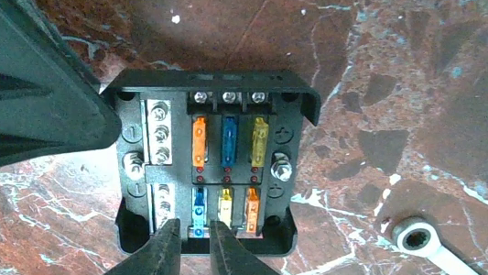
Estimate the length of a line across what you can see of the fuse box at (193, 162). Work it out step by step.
Physical size ≈ 8.1 cm
Edge pixels: (118, 162), (295, 163)
Size in the image = √((295 − 118)² + (163 − 162)²) = 177 px
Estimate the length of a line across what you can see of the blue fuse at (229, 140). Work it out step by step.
Physical size ≈ 2.2 cm
Edge pixels: (229, 117), (229, 167)
Size in the image = 167 − 117 = 50 px
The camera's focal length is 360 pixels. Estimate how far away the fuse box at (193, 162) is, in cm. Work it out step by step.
Distance = focal length × physical size ÷ size in the image = 360 × 8.1 ÷ 177 = 16.5 cm
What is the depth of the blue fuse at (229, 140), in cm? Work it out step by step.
Distance = focal length × physical size ÷ size in the image = 360 × 2.2 ÷ 50 = 15.8 cm
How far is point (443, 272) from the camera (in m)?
0.225
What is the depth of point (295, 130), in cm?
15.7
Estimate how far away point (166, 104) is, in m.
0.147
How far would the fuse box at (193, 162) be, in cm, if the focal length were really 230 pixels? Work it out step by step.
Distance = focal length × physical size ÷ size in the image = 230 × 8.1 ÷ 177 = 10.5 cm
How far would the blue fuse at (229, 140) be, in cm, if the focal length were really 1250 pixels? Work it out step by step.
Distance = focal length × physical size ÷ size in the image = 1250 × 2.2 ÷ 50 = 55.0 cm
